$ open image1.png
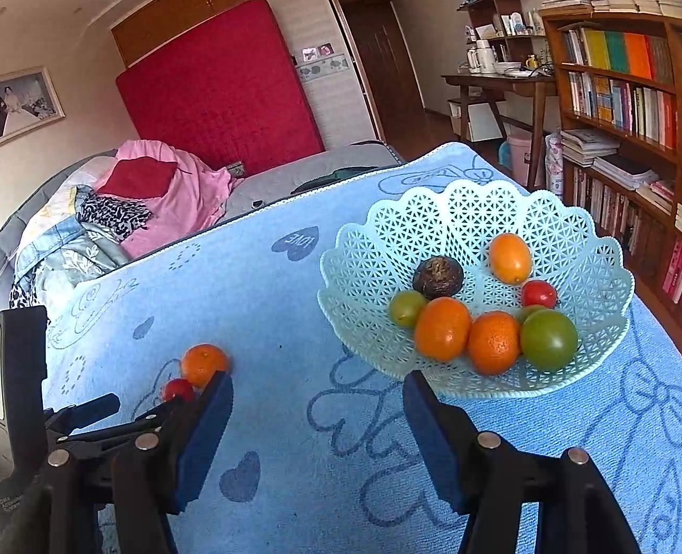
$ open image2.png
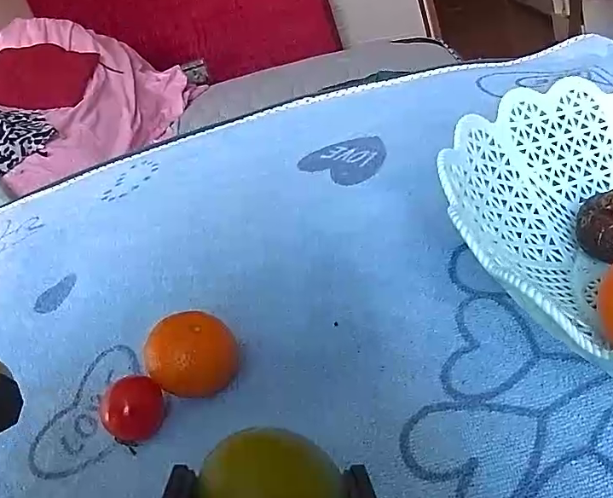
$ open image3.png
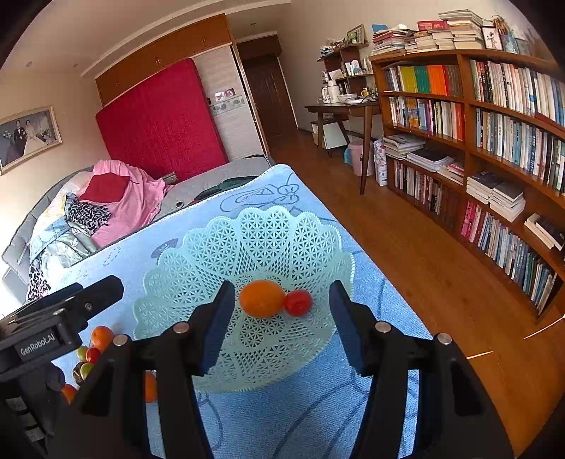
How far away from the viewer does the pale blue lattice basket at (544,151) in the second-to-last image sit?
about 243 mm
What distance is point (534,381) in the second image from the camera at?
about 175 mm
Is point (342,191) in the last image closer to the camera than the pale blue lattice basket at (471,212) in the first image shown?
no
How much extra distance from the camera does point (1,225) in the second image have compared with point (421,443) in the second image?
about 301 mm
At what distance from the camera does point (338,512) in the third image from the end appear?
about 143 mm
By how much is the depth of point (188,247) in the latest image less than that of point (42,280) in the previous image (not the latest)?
88 mm
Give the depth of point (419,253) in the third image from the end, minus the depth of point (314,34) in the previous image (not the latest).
-2590 mm
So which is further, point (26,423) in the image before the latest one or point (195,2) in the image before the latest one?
point (195,2) in the image before the latest one
